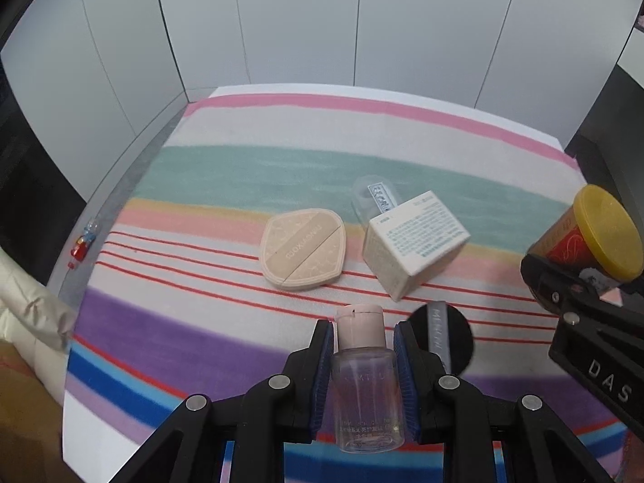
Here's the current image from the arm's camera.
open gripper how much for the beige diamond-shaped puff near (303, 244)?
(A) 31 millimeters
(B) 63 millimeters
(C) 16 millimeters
(B)
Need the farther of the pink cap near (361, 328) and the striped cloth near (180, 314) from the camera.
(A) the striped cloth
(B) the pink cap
(A)
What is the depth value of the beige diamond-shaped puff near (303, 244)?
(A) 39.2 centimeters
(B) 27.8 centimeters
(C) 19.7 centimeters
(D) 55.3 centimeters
(C)
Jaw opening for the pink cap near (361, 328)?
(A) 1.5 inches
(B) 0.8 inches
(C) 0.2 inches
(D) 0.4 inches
(B)
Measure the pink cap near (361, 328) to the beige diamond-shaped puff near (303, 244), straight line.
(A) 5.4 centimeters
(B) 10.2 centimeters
(B)
